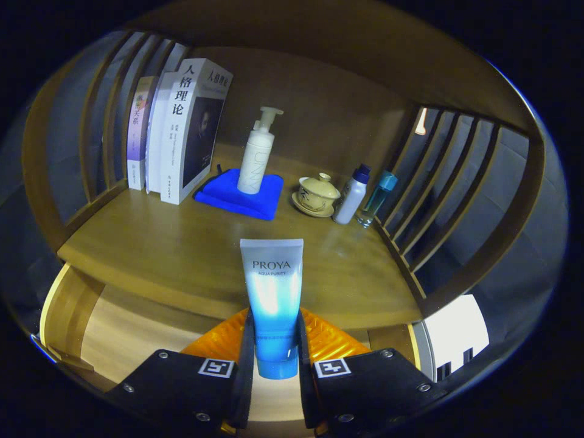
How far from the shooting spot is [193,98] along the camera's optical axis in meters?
0.185

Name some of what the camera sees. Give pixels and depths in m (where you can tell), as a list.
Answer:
- folded blue cloth (239,195): 0.317 m
- clear blue bottle (377,198)
- saucer (323,214): 0.371 m
- white pump bottle (257,152): 0.303 m
- pulled-out drawer (135,328): 0.176 m

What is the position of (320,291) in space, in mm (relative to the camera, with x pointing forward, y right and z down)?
(233, 37, 103)

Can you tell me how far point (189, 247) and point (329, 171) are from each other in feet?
1.137

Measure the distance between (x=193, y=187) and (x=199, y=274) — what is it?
209mm

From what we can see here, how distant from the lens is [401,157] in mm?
387

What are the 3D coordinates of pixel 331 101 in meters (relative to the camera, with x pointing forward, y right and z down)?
(0.337, 0.087, -0.276)

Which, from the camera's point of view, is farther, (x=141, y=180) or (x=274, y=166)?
(x=274, y=166)

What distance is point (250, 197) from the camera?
1.063 ft

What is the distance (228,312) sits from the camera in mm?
171

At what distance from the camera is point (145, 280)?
0.160 meters

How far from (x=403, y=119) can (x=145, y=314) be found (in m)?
0.652

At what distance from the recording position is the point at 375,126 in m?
0.370

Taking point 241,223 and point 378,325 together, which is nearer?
point 378,325

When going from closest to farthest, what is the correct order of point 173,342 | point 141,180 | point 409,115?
point 173,342 < point 141,180 < point 409,115

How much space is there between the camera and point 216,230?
0.266m

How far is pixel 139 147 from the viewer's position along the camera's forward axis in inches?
8.80

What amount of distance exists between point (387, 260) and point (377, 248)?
0.034 metres
